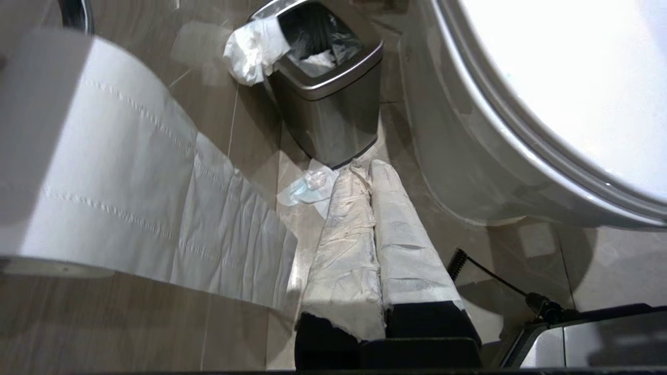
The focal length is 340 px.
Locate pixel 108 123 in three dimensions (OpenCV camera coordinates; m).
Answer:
(-0.099, -0.030, 0.147)

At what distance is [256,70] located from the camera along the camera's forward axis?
0.572m

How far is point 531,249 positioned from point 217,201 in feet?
2.276

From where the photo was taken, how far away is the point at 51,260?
123mm

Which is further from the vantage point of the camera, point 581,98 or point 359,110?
point 359,110

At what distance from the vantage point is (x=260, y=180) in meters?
0.706

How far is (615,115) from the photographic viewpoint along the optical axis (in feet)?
0.993

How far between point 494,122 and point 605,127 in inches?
3.66

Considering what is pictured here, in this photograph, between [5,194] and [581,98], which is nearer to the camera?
[5,194]

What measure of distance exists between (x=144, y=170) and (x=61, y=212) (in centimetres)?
4.4

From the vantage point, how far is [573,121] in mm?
304

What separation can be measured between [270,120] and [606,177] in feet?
2.150

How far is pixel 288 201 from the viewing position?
808 mm

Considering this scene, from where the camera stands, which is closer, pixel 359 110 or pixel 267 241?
pixel 267 241

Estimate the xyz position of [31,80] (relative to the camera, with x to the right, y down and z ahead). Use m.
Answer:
(-0.125, -0.046, 0.138)

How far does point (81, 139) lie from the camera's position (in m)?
0.137

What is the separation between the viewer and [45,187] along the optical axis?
0.125 metres

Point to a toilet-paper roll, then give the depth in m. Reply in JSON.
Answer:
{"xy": [104, 172], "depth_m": 0.143}
